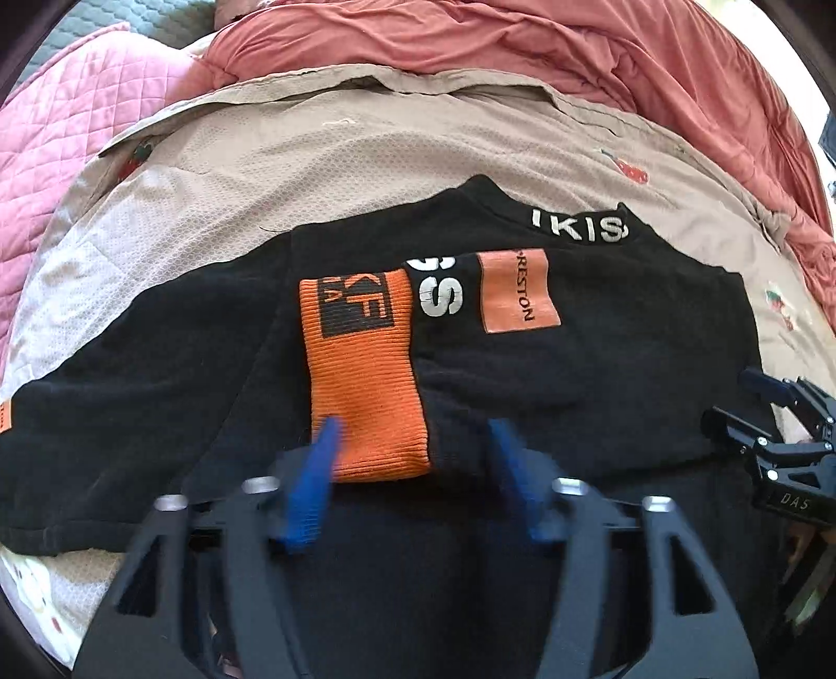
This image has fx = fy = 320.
Find the depth of the black sweater. (Unit: mm) Roughly is fine. Leave out the unit.
=> 140
How wide do my fingers need to spread to hold the orange ribbed cuff in mm? Roughly is fine. Leave out the unit.
=> 41
Quick one: the orange ribbed cuff or the beige bed cover, which is farther out from the camera?
=> beige bed cover
